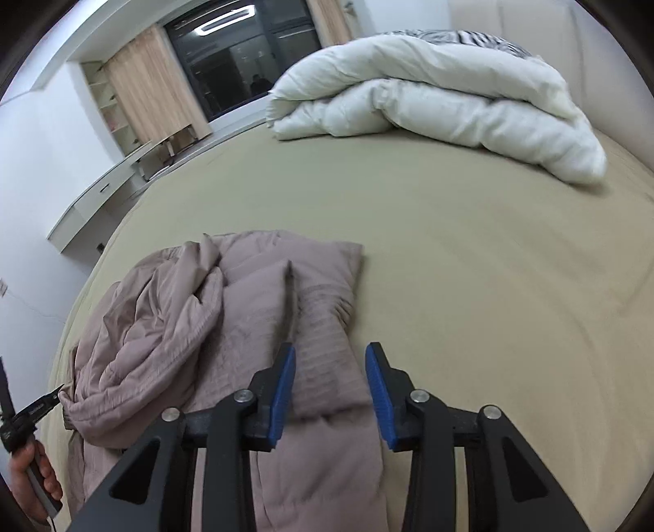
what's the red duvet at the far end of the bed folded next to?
the duvet is white, not red; it's by the headboard

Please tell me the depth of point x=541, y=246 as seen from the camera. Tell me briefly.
The distance from the camera to point x=541, y=246 is 0.217 metres.

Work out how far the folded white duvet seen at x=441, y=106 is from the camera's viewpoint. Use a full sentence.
Relative to the camera, the folded white duvet seen at x=441, y=106 sits at a depth of 0.378 metres.

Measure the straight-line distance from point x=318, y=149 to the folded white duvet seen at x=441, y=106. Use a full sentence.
A string stretched from point x=318, y=149 to the folded white duvet seen at x=441, y=106 would measure 0.342 metres.

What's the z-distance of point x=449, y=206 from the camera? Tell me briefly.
The range from the camera to point x=449, y=206 is 0.306 metres.

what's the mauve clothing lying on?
a bed with a pale yellow-green sheet

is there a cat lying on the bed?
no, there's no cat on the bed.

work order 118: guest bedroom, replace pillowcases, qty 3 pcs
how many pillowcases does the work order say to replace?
3 pcs

